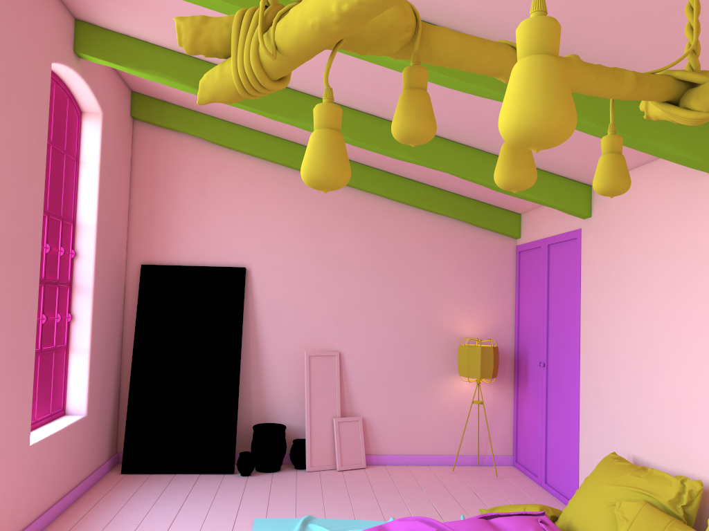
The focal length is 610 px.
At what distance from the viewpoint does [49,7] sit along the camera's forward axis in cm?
460

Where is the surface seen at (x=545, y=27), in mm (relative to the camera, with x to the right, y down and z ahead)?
(250, -322, 805)

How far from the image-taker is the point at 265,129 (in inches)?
268

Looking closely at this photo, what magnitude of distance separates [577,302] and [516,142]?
203 inches

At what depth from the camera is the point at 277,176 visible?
7.07m

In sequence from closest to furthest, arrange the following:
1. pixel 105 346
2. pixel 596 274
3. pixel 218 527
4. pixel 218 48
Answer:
pixel 218 48 < pixel 218 527 < pixel 596 274 < pixel 105 346

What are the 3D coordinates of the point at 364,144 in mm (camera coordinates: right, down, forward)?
(86, -1106, 5280)

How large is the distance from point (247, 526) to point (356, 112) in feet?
11.7

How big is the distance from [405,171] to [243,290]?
2241 mm

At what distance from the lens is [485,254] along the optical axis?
725cm

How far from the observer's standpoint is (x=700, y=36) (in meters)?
2.90

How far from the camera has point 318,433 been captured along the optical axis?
6742 millimetres

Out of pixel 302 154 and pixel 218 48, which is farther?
pixel 302 154

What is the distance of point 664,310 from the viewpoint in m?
4.30

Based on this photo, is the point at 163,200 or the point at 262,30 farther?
the point at 163,200

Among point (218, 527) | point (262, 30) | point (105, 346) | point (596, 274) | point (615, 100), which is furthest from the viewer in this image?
point (105, 346)

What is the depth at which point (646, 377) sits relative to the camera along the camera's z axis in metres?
4.50

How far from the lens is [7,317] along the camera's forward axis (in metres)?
4.11

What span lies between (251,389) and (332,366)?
0.95 m

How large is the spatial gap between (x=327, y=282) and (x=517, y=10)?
171 inches

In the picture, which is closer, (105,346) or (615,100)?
(615,100)

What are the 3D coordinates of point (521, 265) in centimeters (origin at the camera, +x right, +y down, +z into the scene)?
(194, -8, 717)

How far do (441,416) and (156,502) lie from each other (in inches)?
127
